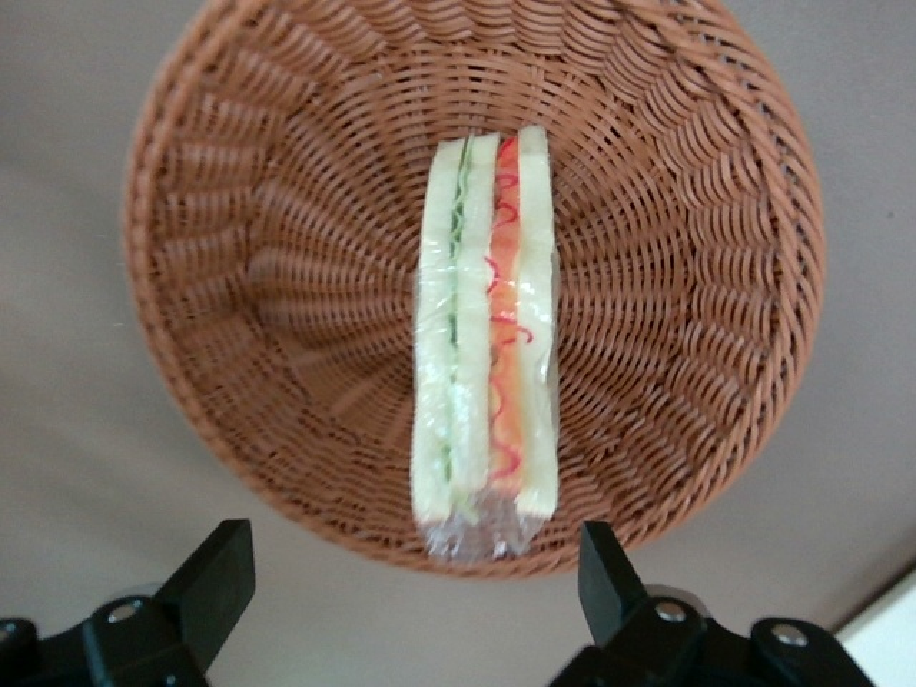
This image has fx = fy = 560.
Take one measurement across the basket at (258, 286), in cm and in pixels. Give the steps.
Real size ≈ 29.1 cm
Edge pixels: (133, 289), (822, 289)
Size in the image = 822 − 133 = 689 px
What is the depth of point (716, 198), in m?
0.229
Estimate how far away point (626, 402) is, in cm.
29.0
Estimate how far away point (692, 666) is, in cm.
9.4
